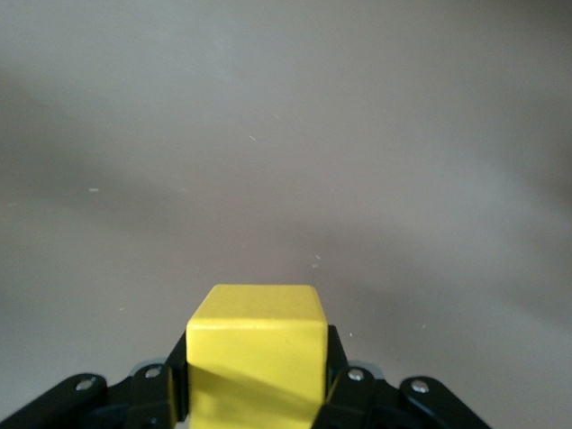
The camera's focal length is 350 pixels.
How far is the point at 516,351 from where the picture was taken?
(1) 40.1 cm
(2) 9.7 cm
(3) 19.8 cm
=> (1)
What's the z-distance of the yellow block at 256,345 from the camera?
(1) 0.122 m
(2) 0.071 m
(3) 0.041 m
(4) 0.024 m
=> (1)
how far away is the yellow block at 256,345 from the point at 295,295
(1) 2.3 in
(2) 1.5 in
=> (2)
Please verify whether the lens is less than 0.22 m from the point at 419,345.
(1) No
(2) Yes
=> (1)
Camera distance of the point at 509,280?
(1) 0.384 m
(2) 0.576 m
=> (1)
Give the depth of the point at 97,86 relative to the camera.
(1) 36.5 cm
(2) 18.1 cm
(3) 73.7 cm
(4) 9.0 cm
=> (1)
